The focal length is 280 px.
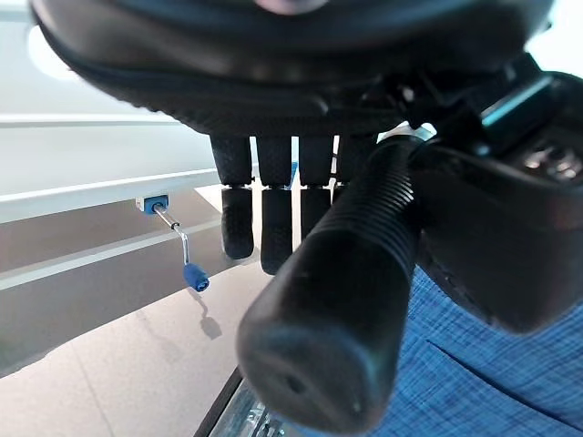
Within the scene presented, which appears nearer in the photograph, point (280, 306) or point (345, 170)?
point (280, 306)

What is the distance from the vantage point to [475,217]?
0.05 m

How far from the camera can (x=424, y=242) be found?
0.07m

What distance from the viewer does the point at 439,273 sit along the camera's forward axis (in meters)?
0.07

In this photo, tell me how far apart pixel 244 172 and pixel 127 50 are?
3.24 inches

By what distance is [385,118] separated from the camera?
0.07m

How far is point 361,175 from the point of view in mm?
86

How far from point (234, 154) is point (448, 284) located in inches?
3.76

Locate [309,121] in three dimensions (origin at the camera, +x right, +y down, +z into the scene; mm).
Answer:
(1, -30, 76)

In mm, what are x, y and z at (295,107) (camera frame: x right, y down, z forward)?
(-2, -28, 63)

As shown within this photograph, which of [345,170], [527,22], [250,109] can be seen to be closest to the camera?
[527,22]

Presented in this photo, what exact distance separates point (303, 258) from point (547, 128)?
4.7 centimetres

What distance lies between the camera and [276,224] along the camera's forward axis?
0.445 feet

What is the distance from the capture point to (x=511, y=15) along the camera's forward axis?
4.0 cm

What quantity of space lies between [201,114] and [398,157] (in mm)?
57

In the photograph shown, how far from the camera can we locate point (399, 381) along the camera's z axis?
0.877 ft

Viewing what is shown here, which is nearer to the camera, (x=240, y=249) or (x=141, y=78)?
(x=141, y=78)

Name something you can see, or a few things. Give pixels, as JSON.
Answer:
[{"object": "small blue-tipped crank", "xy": [186, 265]}]
